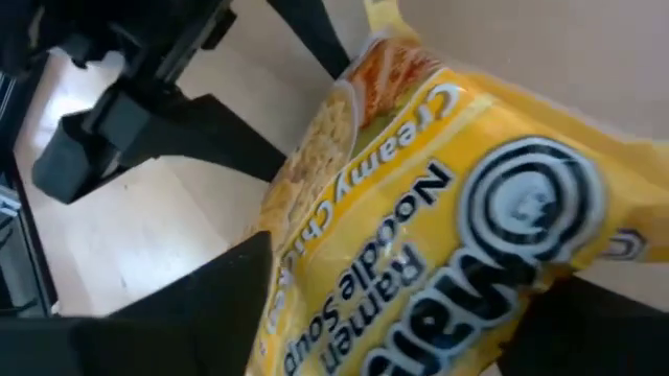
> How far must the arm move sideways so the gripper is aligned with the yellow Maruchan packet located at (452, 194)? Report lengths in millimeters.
right 14 mm
